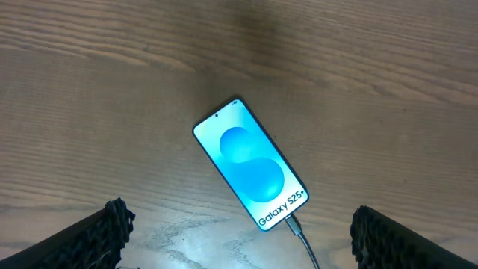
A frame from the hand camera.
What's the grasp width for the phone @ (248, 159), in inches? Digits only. 3.0
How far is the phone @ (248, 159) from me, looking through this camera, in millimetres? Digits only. 299
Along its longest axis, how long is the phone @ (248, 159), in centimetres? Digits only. 15.8
